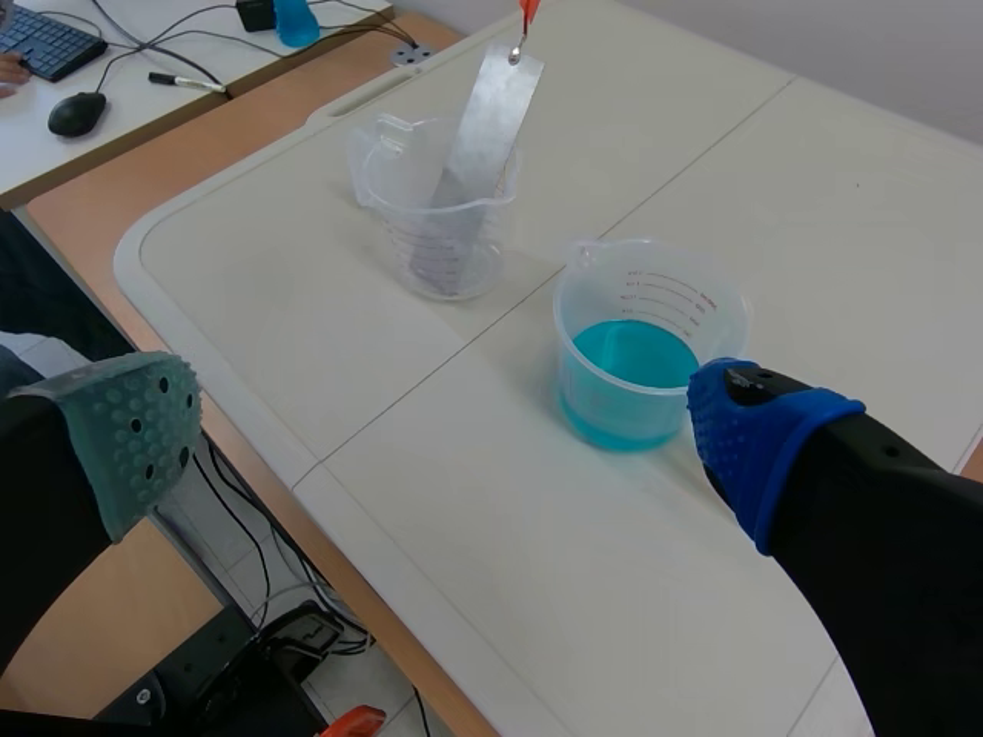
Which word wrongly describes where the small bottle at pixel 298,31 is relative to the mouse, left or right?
Left.

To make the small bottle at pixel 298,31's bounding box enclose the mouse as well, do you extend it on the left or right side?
Left.

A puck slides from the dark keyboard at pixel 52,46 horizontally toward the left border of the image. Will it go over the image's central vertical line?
No.

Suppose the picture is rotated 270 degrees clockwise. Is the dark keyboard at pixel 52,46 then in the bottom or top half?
Bottom.

